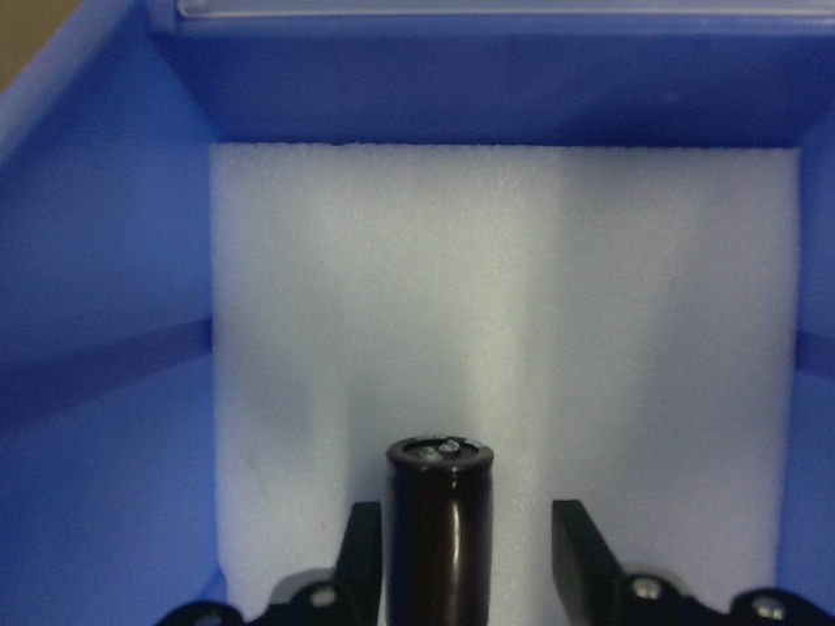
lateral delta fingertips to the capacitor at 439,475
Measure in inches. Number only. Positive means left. 0.3
